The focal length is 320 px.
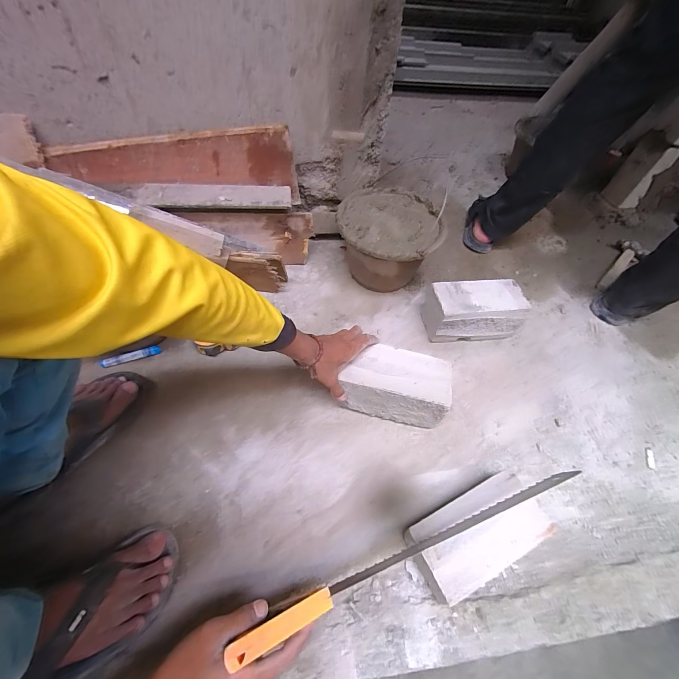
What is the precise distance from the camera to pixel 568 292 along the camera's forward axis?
0.860m

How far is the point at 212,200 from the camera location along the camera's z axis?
2.285ft

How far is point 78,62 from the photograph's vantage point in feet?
1.902

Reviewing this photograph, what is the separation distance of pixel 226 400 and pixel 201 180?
51.3 centimetres

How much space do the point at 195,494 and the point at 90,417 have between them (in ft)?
0.688

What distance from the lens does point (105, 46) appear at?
567 mm

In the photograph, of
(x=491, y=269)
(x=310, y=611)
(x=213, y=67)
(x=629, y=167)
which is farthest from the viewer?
(x=629, y=167)

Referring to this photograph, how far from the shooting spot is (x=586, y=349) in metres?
0.747

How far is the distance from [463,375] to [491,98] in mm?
1687

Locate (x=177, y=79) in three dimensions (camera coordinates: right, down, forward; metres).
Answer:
(-0.314, -0.504, 0.616)

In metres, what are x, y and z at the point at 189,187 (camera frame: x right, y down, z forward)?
(-0.340, -0.343, 0.719)

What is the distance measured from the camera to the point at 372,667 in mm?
396

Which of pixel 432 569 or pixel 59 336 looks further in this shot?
pixel 432 569

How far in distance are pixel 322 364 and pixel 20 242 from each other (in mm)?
363

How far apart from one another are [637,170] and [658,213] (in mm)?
165

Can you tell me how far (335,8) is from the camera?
57.7 centimetres

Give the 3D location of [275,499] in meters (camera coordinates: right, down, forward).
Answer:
(-0.103, 0.259, 0.514)

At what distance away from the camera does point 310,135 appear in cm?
72.8

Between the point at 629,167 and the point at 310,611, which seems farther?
the point at 629,167

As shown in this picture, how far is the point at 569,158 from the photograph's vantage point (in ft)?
2.324

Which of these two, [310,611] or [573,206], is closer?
[310,611]

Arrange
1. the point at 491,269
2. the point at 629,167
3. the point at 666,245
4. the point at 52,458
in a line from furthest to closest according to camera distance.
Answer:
the point at 629,167, the point at 491,269, the point at 666,245, the point at 52,458

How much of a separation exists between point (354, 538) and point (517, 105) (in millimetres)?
1997
